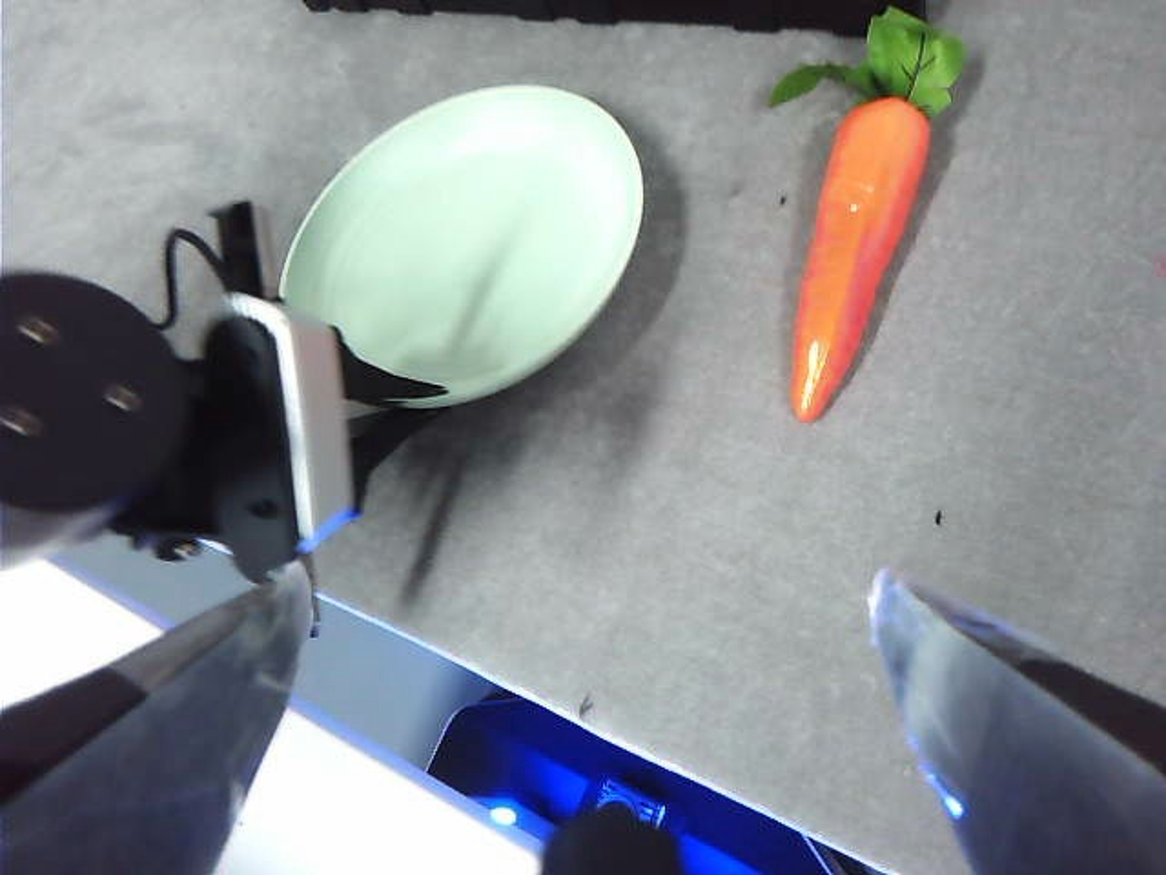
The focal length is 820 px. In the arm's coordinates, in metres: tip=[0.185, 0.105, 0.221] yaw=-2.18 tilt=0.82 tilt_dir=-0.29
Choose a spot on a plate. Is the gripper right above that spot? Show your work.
Plate: pixel (474, 236)
Going straight down, the gripper lands at: (761, 706)
Error right in the image ≈ -0.136 m
Error up in the image ≈ 0.243 m
Image right, in the arm's axes = (cos(yaw), sin(yaw)) = (cos(-2.18), sin(-2.18)) = (-0.572, -0.820)
Image up, in the arm's axes = (-sin(yaw), cos(yaw)) = (0.820, -0.572)
Move = error right × image right + error up × image up = -0.136 × (-0.572, -0.820) + 0.243 × (0.820, -0.572) = (0.277, -0.027) m
Goal = tip + move = (0.185, 0.105) + (0.277, -0.027) = (0.462, 0.078) m
Length of the move = √(0.277² + (-0.027)²) = 0.278 m
Lined up (within 0.02 m)? 0.278 ≥ 0.02, so no
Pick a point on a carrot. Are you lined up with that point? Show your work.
Carrot: pixel (857, 256)
Going straight down, the gripper lands at: (761, 706)
Error right in the image ≈ 0.055 m
Error up in the image ≈ 0.173 m
Image right, in the arm's axes = (cos(yaw), sin(yaw)) = (cos(-2.18), sin(-2.18)) = (-0.572, -0.820)
Image up, in the arm's axes = (-sin(yaw), cos(yaw)) = (0.820, -0.572)
Move = error right × image right + error up × image up = 0.055 × (-0.572, -0.820) + 0.173 × (0.820, -0.572) = (0.110, -0.144) m
Goal = tip + move = (0.185, 0.105) + (0.110, -0.144) = (0.295, -0.039) m
Length of the move = √(0.110² + (-0.144)²) = 0.181 m
Lined up (within 0.02 m)? 0.181 ≥ 0.02, so no
